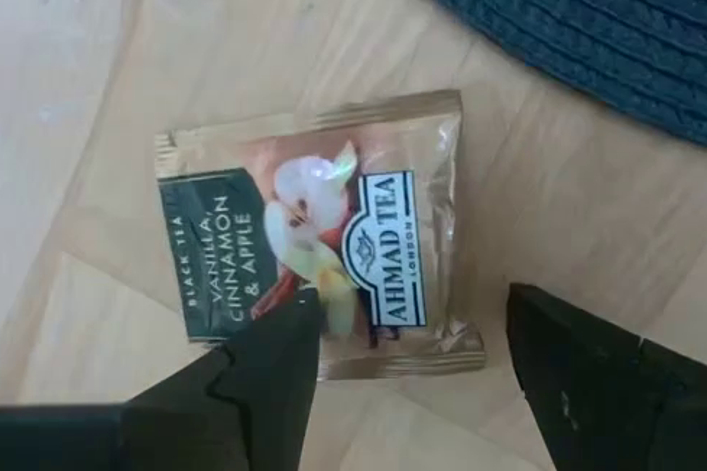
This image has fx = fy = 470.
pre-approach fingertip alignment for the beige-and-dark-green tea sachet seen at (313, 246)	left by 2.2 centimetres / up by 1.5 centimetres
